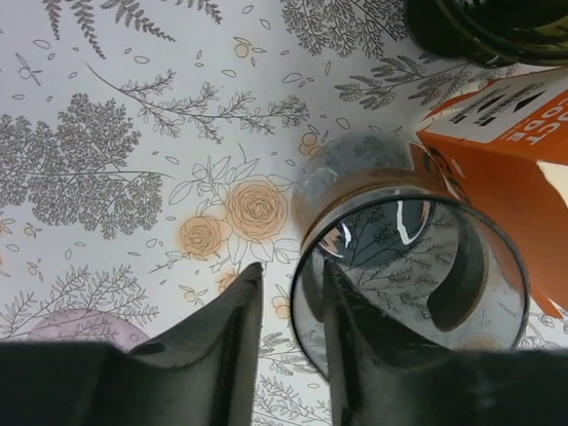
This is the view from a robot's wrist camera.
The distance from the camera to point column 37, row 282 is 11 in.
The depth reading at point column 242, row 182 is 10 in.
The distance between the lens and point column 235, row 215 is 10 in.
